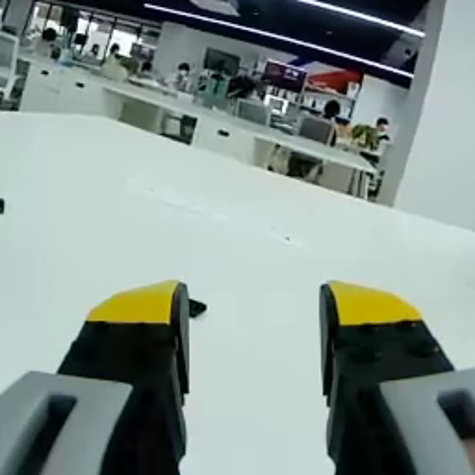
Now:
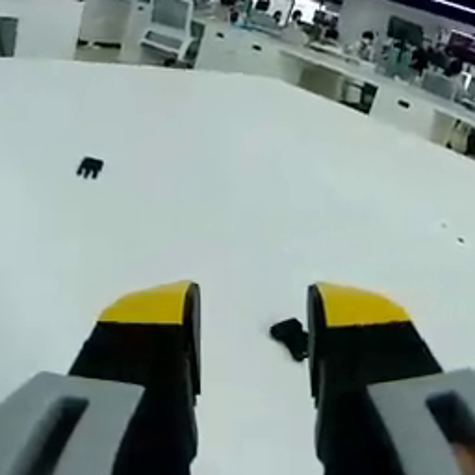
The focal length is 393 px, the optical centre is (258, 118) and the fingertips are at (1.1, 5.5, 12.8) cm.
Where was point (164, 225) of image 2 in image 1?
[70, 249]
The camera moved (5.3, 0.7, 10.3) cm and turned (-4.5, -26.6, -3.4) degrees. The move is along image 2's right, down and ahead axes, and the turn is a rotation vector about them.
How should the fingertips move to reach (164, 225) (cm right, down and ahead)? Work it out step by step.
Same point in image 1: (70, 249)
Lens distortion: too large to triangulate
Depth ≈ 28.1 cm
Right of the camera ≈ -7.1 cm
Down from the camera ≈ 8.0 cm
From the fingertips = (right, down, depth) - fingertips = (-7.1, 8.0, 28.1) - (1.1, 5.5, 12.8) = (-8.2, 2.5, 15.3) cm
Between the fingers? no
